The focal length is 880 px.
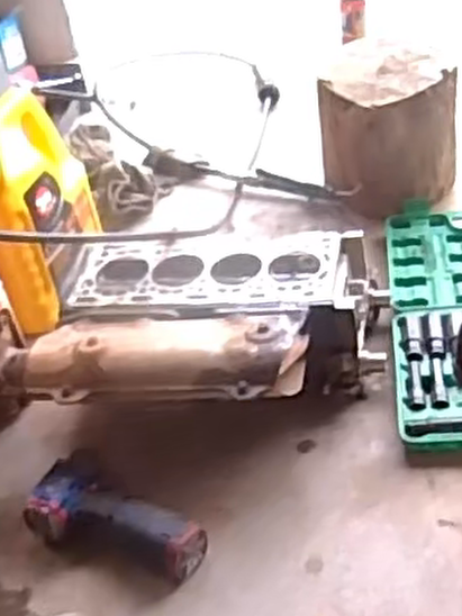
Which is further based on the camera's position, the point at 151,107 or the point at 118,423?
the point at 151,107

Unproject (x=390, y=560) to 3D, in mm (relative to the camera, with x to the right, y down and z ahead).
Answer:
(165, 258, 907)

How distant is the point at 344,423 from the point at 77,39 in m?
1.021

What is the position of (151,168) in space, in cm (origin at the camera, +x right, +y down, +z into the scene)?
(-13.8, -24.6, 154.8)

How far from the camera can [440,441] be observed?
3.253ft

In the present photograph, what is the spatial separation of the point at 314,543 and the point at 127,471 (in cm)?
23.9

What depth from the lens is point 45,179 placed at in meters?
1.230

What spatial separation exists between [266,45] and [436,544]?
1208 mm

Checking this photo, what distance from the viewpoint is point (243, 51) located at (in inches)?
70.95

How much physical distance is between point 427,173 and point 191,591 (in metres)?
0.741

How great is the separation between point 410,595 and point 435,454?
0.178 meters

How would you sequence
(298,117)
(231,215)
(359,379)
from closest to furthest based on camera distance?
1. (359,379)
2. (231,215)
3. (298,117)

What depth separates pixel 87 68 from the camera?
5.622ft

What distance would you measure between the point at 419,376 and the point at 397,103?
436mm

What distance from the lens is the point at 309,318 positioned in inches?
39.95

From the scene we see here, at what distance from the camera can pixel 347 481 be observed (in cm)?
99.4

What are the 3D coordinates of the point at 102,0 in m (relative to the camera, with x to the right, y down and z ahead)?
(-0.250, -0.604, 1.724)

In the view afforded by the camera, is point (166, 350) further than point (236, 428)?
No

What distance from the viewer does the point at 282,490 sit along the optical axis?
1.007 metres

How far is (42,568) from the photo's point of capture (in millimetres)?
975

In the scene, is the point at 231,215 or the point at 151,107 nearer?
the point at 231,215

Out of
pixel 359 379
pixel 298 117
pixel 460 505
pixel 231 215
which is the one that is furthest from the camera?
pixel 298 117

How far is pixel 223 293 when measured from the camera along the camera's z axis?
1069 millimetres
